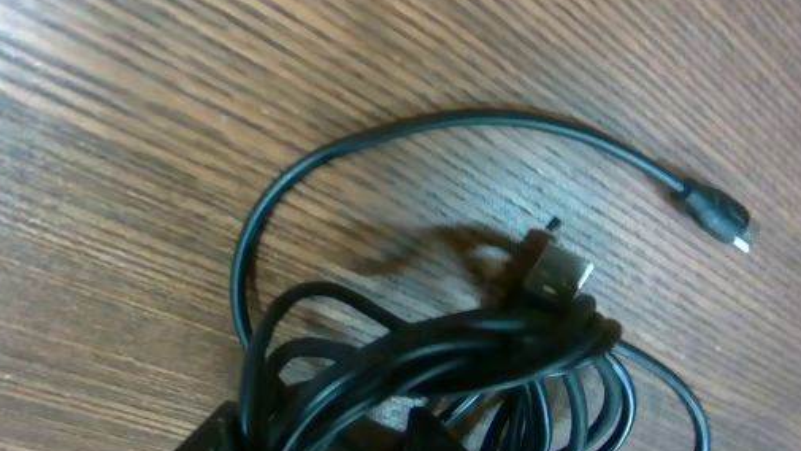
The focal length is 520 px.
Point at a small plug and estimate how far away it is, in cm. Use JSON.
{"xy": [719, 215], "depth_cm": 13.4}
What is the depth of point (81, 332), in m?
0.12
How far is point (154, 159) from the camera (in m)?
0.10
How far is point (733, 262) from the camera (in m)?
0.15
